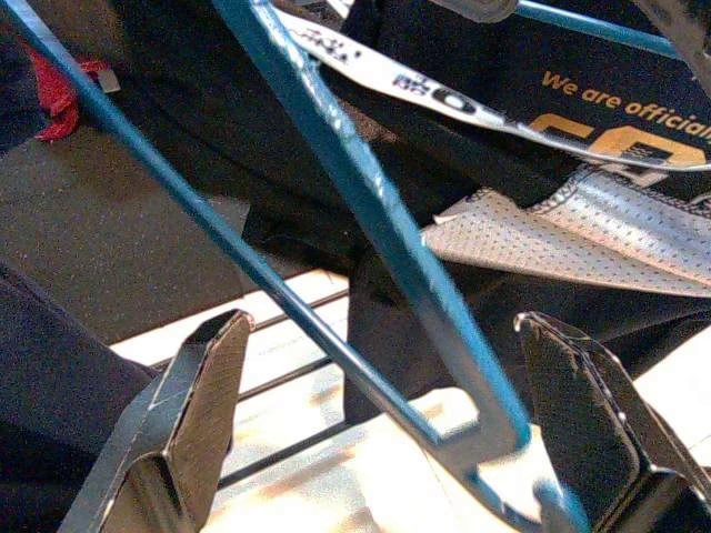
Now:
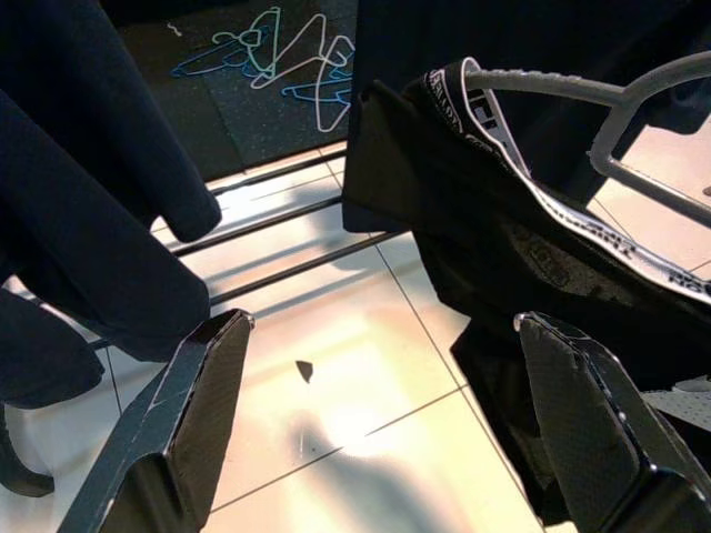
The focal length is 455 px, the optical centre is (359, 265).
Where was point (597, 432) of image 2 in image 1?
on the gripper
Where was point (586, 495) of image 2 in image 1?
on the gripper
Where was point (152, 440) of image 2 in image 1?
on the gripper
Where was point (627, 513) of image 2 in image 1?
on the gripper
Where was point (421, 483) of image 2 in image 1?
out of view
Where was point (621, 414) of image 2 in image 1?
on the gripper
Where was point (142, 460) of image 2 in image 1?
on the gripper
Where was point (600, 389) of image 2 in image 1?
on the gripper
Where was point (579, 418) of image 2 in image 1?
on the gripper
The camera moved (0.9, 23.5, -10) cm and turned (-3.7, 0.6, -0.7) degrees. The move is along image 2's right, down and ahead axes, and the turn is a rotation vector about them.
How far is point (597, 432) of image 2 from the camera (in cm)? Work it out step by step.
Same point in image 1: it moves with the camera, so can't triangulate
Depth by eye ≈ 7.6 cm
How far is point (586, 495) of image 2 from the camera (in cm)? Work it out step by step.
Same point in image 1: it moves with the camera, so can't triangulate
Depth by eye ≈ 7.7 cm
